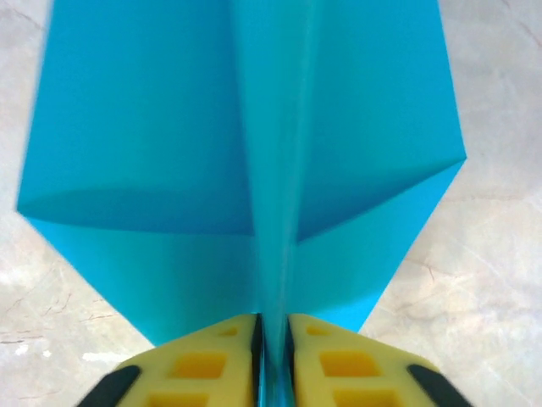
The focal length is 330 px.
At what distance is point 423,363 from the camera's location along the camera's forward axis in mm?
63

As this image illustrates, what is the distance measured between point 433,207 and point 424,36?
4.2 centimetres

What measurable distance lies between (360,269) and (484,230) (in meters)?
0.039

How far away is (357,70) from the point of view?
0.253 feet

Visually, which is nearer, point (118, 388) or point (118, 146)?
point (118, 388)

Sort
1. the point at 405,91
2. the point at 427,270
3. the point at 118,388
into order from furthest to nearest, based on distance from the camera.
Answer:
1. the point at 427,270
2. the point at 405,91
3. the point at 118,388

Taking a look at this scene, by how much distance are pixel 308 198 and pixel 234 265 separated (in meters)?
0.027

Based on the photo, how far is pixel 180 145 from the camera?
0.263ft

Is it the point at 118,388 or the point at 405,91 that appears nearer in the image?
the point at 118,388

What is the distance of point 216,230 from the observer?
0.280 ft

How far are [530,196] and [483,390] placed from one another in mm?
74

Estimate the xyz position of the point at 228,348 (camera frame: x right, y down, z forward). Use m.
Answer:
(-0.008, 0.030, 0.069)

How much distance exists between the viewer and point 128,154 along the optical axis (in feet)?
0.262

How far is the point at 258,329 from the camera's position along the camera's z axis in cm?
8.3

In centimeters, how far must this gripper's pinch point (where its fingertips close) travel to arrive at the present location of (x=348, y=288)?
2.4

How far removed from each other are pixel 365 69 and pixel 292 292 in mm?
60

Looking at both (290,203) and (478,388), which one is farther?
(478,388)

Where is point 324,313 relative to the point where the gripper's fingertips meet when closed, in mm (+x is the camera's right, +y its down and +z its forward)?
(15, -3, 5)

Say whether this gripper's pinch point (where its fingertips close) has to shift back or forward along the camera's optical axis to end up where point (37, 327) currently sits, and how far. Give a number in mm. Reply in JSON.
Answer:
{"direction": "forward", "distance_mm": 22}

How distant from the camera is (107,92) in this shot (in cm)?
7.8

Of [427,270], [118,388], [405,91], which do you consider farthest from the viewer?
[427,270]

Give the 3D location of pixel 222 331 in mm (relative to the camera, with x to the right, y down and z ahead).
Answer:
(-10, 30, 77)

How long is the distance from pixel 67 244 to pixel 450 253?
0.108m

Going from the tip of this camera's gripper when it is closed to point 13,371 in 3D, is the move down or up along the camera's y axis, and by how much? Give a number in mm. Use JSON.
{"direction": "down", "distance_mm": 27}

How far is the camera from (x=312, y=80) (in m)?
0.077

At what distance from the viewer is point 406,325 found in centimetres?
10.9

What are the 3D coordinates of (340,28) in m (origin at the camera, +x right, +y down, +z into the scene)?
(0.016, -0.040, 0.074)
